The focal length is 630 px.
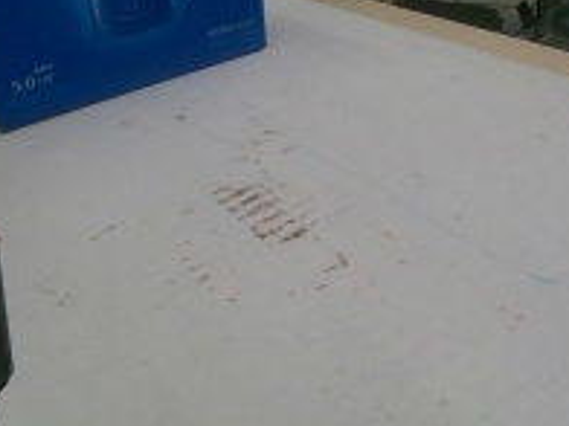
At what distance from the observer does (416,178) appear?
0.373m

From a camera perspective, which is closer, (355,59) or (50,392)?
(50,392)

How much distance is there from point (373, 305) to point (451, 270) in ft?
0.143

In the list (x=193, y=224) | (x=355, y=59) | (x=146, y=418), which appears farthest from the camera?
(x=355, y=59)

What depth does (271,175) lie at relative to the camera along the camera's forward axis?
396mm

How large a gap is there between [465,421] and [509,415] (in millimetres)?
16

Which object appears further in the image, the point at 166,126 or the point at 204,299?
the point at 166,126

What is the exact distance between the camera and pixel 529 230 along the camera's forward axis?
0.321m

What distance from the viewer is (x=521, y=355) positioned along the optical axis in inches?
10.10

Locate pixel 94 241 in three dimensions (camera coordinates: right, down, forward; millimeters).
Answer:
(-109, 17, 357)

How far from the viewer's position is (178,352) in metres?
0.278

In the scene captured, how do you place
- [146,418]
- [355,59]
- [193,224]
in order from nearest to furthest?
[146,418] → [193,224] → [355,59]

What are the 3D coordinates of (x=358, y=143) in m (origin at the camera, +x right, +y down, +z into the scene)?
(0.048, -0.045, 0.417)

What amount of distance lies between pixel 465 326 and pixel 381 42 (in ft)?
1.218

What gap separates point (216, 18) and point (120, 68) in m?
0.096

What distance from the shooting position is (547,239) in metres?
0.313

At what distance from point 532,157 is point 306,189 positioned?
13.3cm

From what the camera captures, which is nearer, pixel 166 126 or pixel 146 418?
pixel 146 418

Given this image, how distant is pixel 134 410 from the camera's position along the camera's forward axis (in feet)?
0.830

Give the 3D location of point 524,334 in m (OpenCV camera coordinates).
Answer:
(0.098, 0.050, 0.265)

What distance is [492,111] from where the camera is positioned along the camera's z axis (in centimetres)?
42.9

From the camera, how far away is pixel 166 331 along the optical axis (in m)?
0.290

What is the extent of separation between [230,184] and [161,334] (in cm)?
13.1
